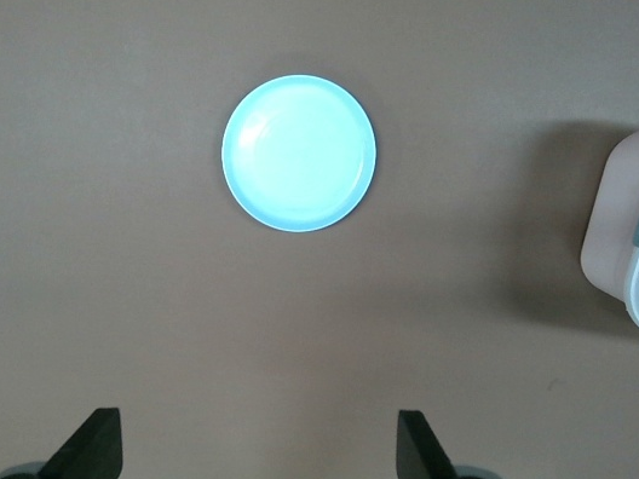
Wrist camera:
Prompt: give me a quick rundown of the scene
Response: A pale blue round plate or lid-like disc sits on a plain grey-brown surface. A white object with a bit of blue is cut off at the right edge and casts a soft shadow. Two dark gripper fingers poke in at the bottom.

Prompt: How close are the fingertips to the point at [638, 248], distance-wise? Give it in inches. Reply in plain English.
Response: It measures 17.6 in.

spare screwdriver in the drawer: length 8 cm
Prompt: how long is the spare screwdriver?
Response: The spare screwdriver is 8 cm long.

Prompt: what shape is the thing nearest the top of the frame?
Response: round, like a disc

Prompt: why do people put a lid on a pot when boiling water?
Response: It traps heat and steam so the water boils faster.

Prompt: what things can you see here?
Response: A light blue disc that looks like a plate, a partly visible white object with blue on it, and two dark gripper fingers.

